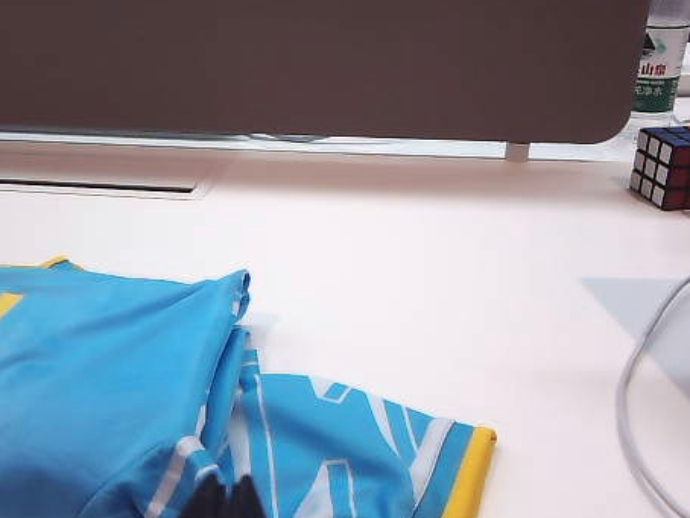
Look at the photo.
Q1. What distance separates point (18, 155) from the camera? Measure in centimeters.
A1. That's 73.5 centimeters.

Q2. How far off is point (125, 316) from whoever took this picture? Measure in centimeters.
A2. Point (125, 316) sits about 40.2 centimeters away.

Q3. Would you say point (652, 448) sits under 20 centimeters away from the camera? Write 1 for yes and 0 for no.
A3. 0

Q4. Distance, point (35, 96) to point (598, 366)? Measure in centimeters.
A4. They're about 63.9 centimeters apart.

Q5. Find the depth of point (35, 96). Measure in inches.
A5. Depth: 29.3 inches.

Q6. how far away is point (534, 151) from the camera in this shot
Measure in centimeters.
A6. Point (534, 151) sits about 74.7 centimeters away.

